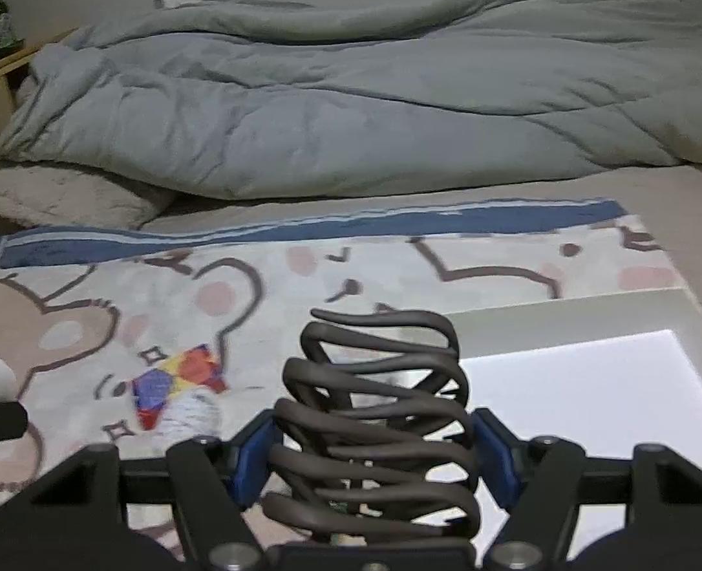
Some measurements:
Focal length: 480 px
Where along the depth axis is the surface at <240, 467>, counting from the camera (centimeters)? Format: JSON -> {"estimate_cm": 9.9}
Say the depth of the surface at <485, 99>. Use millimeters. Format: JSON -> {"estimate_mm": 671}
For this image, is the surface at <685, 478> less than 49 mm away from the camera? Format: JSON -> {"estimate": false}
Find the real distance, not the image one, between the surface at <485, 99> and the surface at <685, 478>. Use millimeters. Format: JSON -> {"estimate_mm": 698}
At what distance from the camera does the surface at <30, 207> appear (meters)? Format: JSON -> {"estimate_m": 0.631}
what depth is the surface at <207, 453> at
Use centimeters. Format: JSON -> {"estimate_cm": 9.3}
